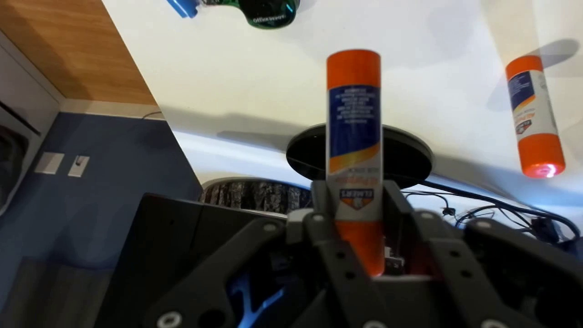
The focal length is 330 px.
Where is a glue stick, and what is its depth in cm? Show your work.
Pixel: (353, 126)
Edge pixels: (326, 163), (382, 162)
Size in the image = √((382 - 326)² + (163 - 162)²) = 56 px
Real size ≈ 2.6 cm
Depth = focal length · real size / size in the image = 330 · 2.6 / 56 = 15.3 cm
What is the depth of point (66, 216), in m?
1.70
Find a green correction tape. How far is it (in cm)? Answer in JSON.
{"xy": [270, 14], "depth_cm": 25.9}
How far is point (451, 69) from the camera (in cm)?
32.1
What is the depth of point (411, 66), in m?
0.33
